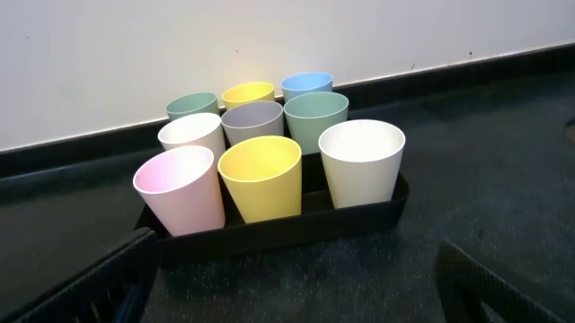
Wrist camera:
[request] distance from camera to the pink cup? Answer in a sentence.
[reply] It's roughly 24.5 centimetres from the lens.
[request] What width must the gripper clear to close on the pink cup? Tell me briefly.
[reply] Approximately 6.5 centimetres.
